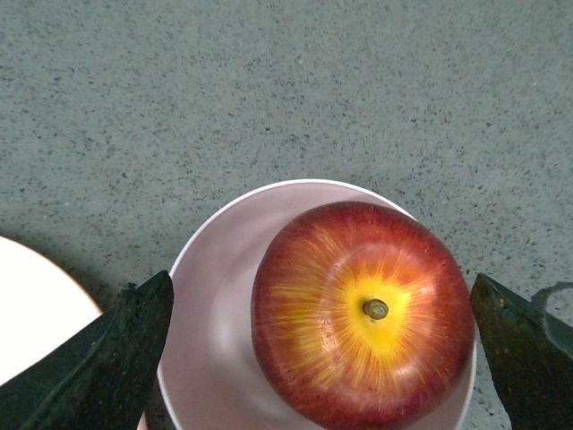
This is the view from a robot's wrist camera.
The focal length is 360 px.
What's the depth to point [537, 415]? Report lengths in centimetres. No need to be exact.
8 cm, roughly.
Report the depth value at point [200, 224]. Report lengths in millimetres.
192 mm or so.
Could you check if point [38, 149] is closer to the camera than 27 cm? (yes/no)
Yes
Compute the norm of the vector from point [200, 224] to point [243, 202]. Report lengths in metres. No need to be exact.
It's about 0.05 m.
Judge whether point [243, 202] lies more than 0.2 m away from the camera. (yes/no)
No
